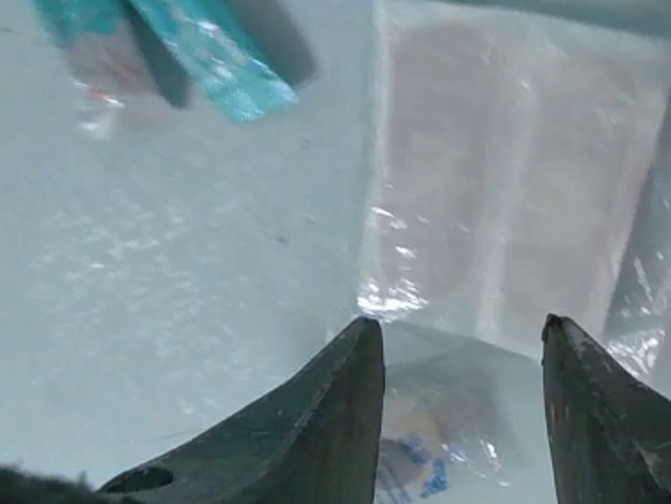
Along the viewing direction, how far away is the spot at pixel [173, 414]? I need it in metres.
0.276 m, roughly.
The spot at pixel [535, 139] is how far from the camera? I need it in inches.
About 6.9 in.
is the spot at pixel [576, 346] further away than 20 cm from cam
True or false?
False.
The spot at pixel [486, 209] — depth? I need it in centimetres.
The camera is 19.1 cm from the spot at pixel [486, 209].
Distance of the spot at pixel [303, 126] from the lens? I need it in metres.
That's 0.197 m.
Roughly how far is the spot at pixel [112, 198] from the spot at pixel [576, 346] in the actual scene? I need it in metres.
Around 0.153 m.
